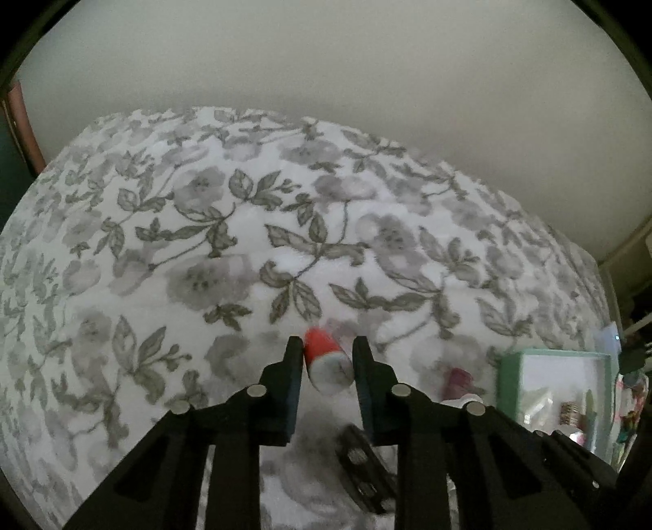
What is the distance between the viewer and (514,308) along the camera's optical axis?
0.217 metres

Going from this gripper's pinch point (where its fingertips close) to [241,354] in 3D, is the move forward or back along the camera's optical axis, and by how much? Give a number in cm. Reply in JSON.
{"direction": "forward", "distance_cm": 3.7}

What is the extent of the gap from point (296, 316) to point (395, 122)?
1.092 feet

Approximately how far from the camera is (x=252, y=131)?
293 millimetres

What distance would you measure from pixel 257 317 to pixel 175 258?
0.095 meters

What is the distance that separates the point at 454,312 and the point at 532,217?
29.8cm

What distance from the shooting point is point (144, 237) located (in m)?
0.198

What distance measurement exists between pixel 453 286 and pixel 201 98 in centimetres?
50.2

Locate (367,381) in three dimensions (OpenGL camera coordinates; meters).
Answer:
(0.016, -0.038, -0.088)

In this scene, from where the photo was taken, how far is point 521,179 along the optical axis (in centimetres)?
31.9

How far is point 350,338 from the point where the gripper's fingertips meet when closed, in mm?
58

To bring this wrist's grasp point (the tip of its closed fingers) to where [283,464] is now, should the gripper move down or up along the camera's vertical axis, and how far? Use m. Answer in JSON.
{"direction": "down", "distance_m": 0.091}

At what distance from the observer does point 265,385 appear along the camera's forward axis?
88 millimetres

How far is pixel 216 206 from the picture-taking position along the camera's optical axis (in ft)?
0.737

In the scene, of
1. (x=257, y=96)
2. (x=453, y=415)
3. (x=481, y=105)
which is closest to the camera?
(x=453, y=415)

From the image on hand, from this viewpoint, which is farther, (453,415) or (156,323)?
(156,323)

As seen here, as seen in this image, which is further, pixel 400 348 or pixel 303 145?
pixel 303 145

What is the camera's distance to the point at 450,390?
16.5 cm

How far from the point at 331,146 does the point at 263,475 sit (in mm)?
350

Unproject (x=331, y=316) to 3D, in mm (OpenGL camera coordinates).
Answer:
(5, -28, -191)

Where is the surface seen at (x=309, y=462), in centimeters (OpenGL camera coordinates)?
(-1.0, -12.5, -13.9)

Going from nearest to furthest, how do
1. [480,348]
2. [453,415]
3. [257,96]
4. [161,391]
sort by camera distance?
[453,415] → [161,391] → [480,348] → [257,96]

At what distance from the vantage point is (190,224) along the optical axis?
0.693 feet

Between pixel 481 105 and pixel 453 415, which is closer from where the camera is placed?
pixel 453 415

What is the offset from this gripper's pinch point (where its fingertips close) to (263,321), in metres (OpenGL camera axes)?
(-0.046, 0.004, -0.051)

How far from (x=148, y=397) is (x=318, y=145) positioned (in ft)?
1.070

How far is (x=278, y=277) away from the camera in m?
0.198
